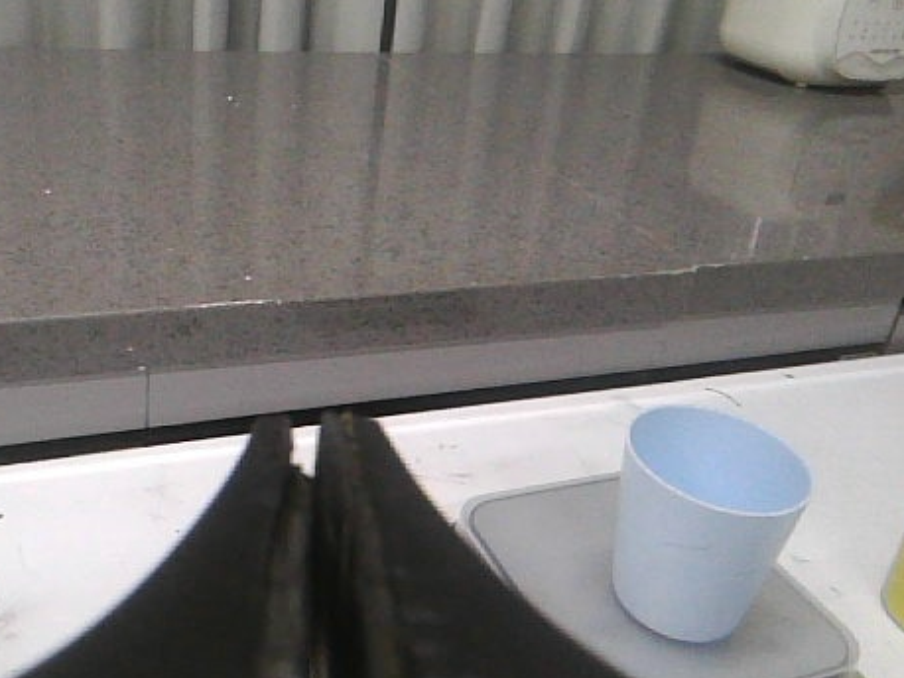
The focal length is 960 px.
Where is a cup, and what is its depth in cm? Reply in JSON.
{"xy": [696, 566], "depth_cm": 40.3}
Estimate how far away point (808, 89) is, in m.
1.189
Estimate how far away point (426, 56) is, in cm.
121.2
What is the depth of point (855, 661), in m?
0.432
